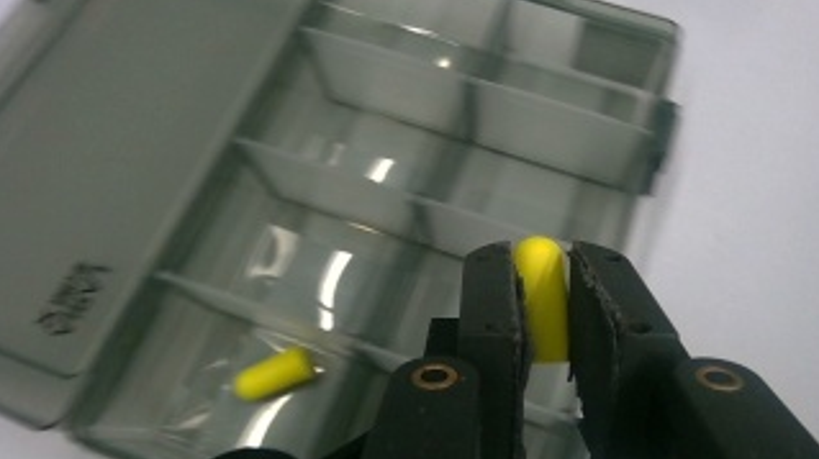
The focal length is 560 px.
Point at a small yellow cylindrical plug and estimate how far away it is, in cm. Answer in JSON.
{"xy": [275, 375], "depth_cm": 18.4}
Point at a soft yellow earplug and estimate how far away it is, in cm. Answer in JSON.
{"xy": [540, 260], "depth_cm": 9.8}
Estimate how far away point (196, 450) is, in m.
0.183
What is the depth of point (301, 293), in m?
0.205
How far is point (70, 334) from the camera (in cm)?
18.6
